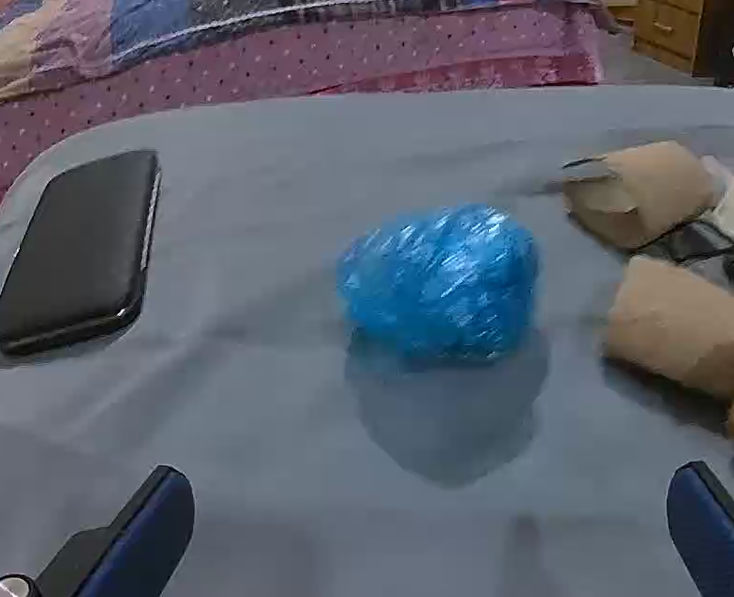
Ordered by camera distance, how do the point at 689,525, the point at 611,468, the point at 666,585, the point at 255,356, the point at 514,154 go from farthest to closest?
the point at 514,154
the point at 255,356
the point at 611,468
the point at 666,585
the point at 689,525

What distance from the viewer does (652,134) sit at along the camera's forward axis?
322 millimetres

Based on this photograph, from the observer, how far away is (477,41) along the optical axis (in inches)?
43.10

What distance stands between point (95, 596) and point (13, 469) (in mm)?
152

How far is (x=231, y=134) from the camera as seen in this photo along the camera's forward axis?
37.6 cm

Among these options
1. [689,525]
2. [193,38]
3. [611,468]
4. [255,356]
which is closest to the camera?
[689,525]

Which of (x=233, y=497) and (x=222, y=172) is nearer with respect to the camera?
(x=233, y=497)

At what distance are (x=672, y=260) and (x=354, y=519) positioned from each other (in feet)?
0.627

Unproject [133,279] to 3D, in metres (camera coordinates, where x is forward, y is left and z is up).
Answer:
(0.252, 0.107, 0.009)

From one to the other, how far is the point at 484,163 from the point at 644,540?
219 mm

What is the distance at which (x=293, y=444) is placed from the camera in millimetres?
192

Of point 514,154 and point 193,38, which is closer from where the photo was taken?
point 514,154

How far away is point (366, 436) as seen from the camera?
0.631ft

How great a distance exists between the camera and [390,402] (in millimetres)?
203

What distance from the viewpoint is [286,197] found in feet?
1.011

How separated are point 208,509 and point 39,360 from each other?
12.1 cm

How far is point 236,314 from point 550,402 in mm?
132

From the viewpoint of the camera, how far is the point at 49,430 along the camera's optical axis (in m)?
0.202

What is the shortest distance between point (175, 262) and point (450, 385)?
0.151m

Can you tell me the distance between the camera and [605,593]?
0.139m

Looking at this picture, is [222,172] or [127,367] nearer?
[127,367]

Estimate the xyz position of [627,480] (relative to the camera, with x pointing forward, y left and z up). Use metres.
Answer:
(0.166, -0.082, -0.058)

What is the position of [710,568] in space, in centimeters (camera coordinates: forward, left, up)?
(8.1, -5.9, -4.8)
